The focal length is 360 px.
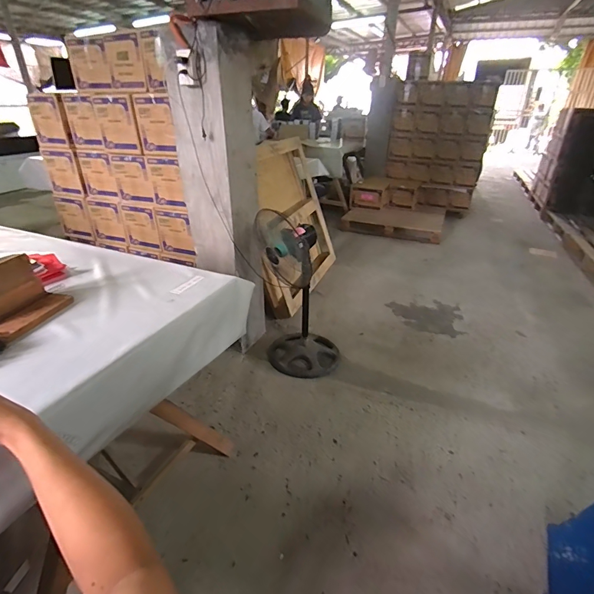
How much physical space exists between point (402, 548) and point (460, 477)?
1.249ft

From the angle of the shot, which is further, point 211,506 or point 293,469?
point 293,469

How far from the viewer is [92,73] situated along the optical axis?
2.045m

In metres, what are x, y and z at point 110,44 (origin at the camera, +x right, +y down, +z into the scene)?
(-0.976, -1.322, 1.880)

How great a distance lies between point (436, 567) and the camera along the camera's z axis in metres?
1.118

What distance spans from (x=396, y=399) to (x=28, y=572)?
4.842 ft

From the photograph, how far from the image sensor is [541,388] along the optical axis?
70.65 inches

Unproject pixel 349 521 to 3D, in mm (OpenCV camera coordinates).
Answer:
(180, 774, 1239)

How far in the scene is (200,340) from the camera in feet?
3.236

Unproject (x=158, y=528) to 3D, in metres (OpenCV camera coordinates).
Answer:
(-0.458, 0.766, 1.189)

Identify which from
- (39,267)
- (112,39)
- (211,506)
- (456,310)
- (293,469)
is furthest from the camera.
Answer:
(456,310)

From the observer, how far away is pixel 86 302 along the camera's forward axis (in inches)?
36.32

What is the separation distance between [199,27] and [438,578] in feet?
6.673

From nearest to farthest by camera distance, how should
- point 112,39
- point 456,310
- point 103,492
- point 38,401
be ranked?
point 103,492, point 38,401, point 112,39, point 456,310

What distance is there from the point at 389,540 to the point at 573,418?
1054 millimetres

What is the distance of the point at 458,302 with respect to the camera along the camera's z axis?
98.41 inches

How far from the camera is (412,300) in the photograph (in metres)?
2.515

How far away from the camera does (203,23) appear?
1328 mm

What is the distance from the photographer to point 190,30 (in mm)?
1370

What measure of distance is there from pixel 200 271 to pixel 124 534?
826 millimetres

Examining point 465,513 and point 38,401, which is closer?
point 38,401

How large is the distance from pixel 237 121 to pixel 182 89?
25.3cm

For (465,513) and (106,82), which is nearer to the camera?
(465,513)
